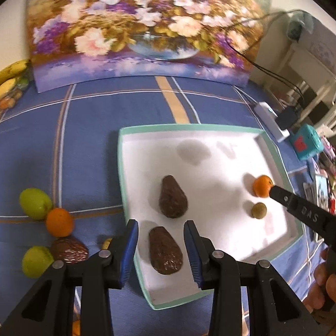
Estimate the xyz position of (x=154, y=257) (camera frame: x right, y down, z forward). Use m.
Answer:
(-0.013, 0.090, 0.142)

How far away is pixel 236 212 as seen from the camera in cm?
21.8

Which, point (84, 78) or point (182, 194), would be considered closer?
point (182, 194)

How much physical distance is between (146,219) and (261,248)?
191 mm

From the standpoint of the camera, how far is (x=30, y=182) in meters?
0.169

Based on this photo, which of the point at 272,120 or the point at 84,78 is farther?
the point at 272,120

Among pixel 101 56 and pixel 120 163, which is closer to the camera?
pixel 120 163

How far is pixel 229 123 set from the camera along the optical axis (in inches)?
12.25

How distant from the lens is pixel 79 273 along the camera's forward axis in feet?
0.180

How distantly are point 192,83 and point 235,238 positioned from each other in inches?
13.86

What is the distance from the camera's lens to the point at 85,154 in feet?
0.686

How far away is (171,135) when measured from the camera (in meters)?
0.246

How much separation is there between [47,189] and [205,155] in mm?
245

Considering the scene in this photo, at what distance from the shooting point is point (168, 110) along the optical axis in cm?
27.9

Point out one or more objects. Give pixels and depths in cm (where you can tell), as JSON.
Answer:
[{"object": "blue plaid cloth", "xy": [27, 155], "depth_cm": 18.4}, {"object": "floral painting", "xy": [141, 39]}, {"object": "white tray", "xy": [128, 165], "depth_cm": 21.4}]

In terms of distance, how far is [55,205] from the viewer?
0.167 metres

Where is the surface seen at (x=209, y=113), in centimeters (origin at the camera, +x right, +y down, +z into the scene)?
(8.7, -11.3, 30.7)

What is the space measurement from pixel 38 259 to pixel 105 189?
0.126 meters
